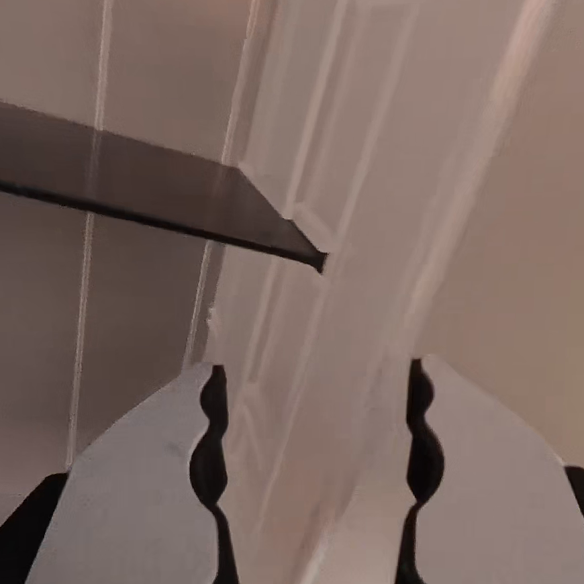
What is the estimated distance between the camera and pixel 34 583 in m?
0.069

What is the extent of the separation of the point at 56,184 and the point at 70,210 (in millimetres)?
64

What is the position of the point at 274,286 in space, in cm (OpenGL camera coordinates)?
(-0.4, -0.1, -14.3)

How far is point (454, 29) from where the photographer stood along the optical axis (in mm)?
90

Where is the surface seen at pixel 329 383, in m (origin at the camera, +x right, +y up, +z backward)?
(0.008, -0.020, -0.111)

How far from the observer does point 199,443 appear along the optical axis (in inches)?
3.80

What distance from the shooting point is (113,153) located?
0.470 ft

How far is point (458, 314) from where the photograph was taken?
0.693ft

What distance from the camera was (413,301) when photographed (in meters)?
0.089

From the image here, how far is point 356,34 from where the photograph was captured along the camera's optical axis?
119mm

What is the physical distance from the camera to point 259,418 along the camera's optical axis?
0.143 meters

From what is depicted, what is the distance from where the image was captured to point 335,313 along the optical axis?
0.111 m

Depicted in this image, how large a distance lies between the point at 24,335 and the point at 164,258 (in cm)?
5.1

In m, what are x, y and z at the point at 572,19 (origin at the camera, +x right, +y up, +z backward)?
(0.084, 0.077, -0.176)
